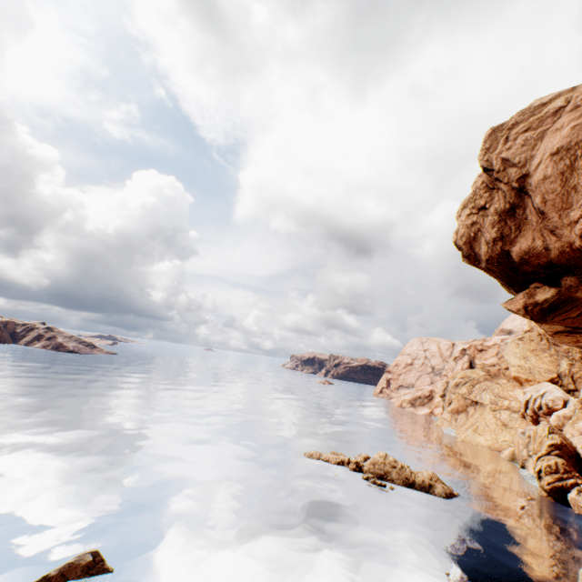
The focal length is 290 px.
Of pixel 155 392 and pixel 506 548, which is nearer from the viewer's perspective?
pixel 506 548

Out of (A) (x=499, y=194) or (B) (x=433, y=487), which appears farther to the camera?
(B) (x=433, y=487)

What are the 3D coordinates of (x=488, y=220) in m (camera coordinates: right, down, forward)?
(14.98, -5.34, 22.05)

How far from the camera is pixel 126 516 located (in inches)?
813

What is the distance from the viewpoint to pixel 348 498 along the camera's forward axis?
28.0 meters

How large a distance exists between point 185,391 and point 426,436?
54.6m

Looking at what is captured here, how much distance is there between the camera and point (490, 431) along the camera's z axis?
58938 millimetres

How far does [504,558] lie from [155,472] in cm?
2983

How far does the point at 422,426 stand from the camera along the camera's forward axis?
230 feet

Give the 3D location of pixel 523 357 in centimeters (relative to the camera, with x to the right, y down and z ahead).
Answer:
(5260, 1513, 6588)

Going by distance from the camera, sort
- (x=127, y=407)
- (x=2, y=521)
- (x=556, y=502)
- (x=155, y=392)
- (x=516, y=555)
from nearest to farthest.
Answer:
(x=2, y=521) < (x=516, y=555) < (x=556, y=502) < (x=127, y=407) < (x=155, y=392)

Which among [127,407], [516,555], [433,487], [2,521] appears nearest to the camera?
[2,521]

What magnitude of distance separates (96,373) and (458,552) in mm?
87155

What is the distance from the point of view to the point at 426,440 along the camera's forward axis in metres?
55.8

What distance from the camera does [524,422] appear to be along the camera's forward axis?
5784cm

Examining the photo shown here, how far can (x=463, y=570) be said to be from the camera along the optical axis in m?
20.0

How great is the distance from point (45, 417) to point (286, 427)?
1372 inches

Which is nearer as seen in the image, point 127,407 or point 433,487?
point 433,487

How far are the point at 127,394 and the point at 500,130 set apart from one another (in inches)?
2755

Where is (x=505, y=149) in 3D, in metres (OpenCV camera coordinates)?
(15.21, -10.05, 20.67)

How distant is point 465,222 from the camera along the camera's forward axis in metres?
24.5

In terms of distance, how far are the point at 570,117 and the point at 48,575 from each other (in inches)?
1464

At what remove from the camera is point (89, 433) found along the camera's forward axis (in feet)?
116
